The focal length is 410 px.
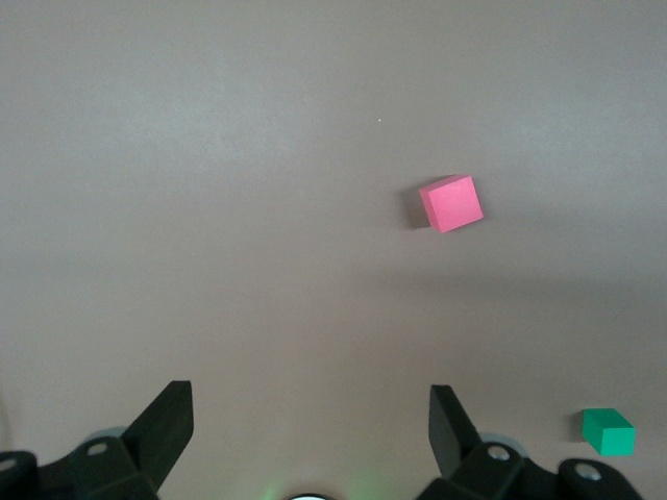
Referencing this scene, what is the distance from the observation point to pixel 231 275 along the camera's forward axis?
2.026 ft

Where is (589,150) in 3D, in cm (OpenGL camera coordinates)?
(36.1, 14.9, -57.3)

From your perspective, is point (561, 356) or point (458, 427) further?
point (561, 356)

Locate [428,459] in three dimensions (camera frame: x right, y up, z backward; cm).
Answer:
(15.8, -35.2, -68.7)

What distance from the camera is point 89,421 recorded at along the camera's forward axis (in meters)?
0.677

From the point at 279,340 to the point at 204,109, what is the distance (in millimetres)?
360

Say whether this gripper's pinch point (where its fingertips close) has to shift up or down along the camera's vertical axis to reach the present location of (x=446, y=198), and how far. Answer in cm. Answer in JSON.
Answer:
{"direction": "up", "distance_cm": 13.6}

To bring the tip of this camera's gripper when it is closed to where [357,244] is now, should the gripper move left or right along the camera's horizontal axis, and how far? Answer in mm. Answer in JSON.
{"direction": "right", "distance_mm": 42}

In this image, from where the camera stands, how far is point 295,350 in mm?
644

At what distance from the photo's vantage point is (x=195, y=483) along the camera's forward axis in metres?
0.703

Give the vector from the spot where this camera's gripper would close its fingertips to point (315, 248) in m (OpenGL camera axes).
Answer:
(-0.022, 0.071, -0.443)

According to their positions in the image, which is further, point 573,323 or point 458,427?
point 573,323

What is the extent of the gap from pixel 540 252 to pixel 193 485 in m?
0.700

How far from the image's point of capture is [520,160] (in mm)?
577

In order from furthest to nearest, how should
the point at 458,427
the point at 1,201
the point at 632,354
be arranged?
the point at 632,354 → the point at 1,201 → the point at 458,427

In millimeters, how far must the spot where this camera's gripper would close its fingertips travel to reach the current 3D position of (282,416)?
552

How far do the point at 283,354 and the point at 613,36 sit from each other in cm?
65.2

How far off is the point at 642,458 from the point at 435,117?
67.4 centimetres

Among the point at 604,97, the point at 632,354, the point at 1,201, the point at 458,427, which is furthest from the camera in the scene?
the point at 632,354

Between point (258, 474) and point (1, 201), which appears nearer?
point (1, 201)

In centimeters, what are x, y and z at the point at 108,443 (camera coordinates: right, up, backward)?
(-6.1, -5.1, -10.7)

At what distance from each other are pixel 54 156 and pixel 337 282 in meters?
0.450

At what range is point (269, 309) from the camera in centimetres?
62.9

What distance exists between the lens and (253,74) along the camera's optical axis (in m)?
0.553

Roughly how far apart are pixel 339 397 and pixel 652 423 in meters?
0.526

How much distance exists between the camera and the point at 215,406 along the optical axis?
2.192 feet

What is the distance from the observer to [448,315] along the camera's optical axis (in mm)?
629
